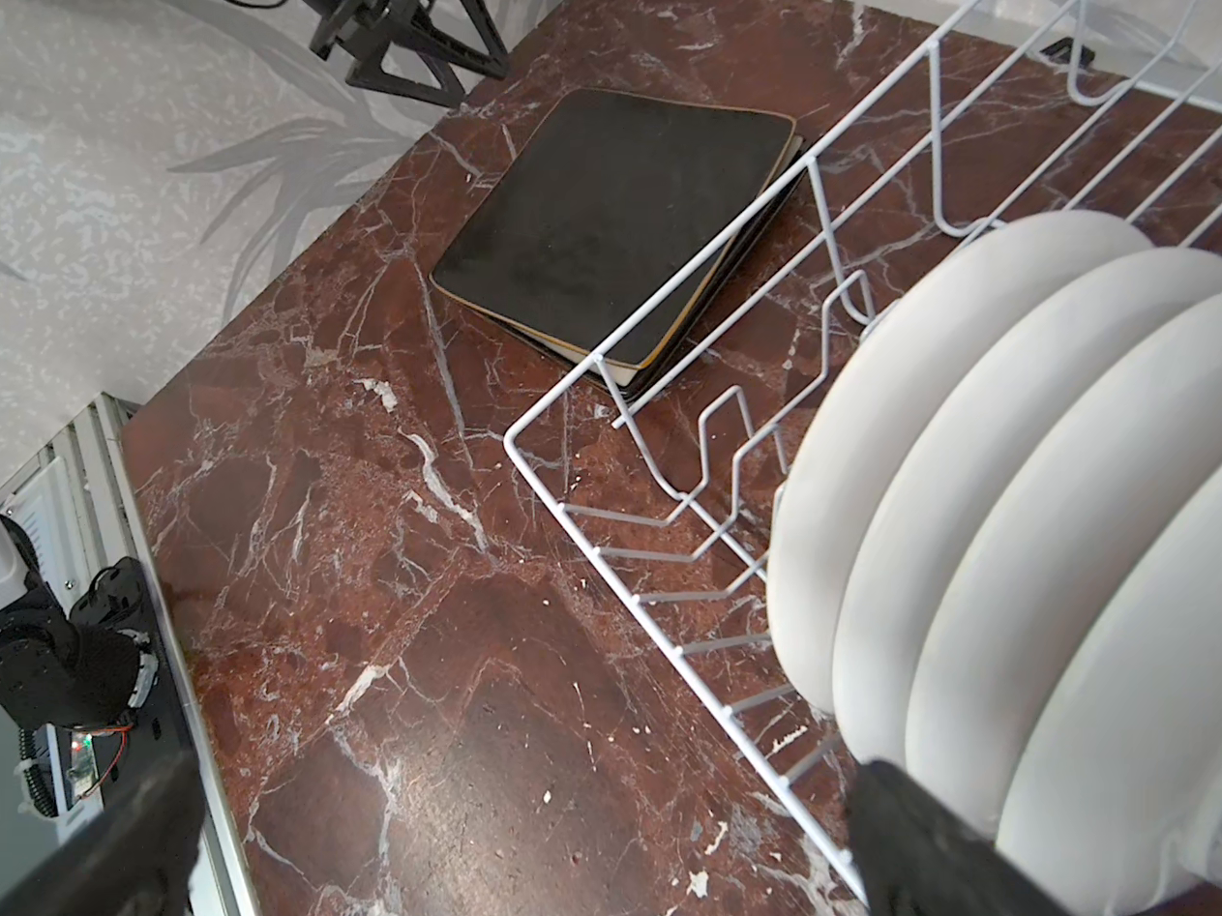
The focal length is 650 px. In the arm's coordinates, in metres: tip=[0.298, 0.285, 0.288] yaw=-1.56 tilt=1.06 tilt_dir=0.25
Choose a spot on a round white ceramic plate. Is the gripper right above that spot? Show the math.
Round white ceramic plate: at (1116, 303)
Spot straight below the gripper: (734, 822)
Gap right in the image ≈ 0.144 m
Gap up in the image ≈ 0.111 m
Image right, in the arm's axes = (cos(yaw), sin(yaw)) = (cos(-1.56), sin(-1.56)) = (0.011, -1.000)
Image up, in the arm's axes = (-sin(yaw), cos(yaw)) = (1.000, 0.011)
Move = gap right * image right + gap up * image up = 0.144 * (0.011, -1.000) + 0.111 * (1.000, 0.011) = (0.113, -0.143) m
New position = tip + move = (0.298, 0.285) + (0.113, -0.143) = (0.411, 0.142) m
Length of the move = sqrt(0.113^2 + (-0.143)^2) = 0.182 m
Lined up (within 0.02 m)? 0.182 >= 0.02, so no
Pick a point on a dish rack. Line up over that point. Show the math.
Dish rack: at (709, 444)
Spot straight below the gripper: (734, 822)
Gap right in the image ≈ 0.019 m, ignoring height (the point only appears left of the landing spot because of the viewpoint)
Gap up in the image ≈ 0.188 m
Image right, in the arm's axes = (cos(yaw), sin(yaw)) = (cos(-1.56), sin(-1.56)) = (0.011, -1.000)
Image up, in the arm's axes = (-sin(yaw), cos(yaw)) = (1.000, 0.011)
Move = gap right * image right + gap up * image up = 0.019 * (0.011, -1.000) + 0.188 * (1.000, 0.011) = (0.188, -0.017) m
New position = tip + move = (0.298, 0.285) + (0.188, -0.017) = (0.486, 0.268) m
Length of the move = sqrt(0.188^2 + (-0.017)^2) = 0.189 m
Lined up already (within 0.02 m)? 0.189 >= 0.02, so no
